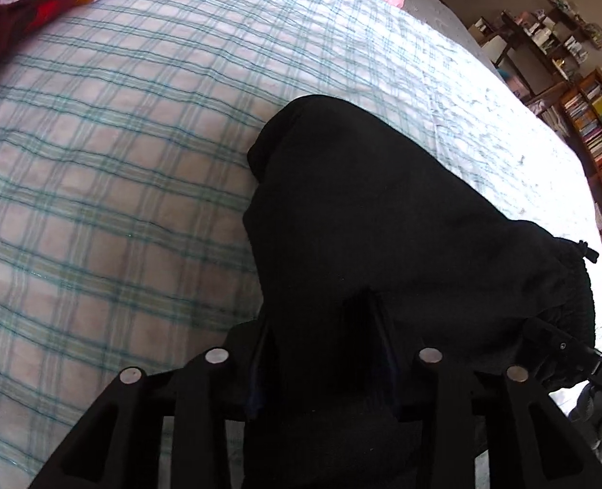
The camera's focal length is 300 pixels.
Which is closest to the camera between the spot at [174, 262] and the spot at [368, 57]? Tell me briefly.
Going with the spot at [174, 262].
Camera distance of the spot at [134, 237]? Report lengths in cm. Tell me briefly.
14.0 centimeters, roughly.
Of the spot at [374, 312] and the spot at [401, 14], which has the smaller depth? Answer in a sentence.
It's the spot at [374, 312].
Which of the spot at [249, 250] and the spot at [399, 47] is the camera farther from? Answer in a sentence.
The spot at [399, 47] is the more distant one.
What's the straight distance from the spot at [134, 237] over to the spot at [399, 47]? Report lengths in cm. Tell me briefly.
Around 48.1 centimeters.
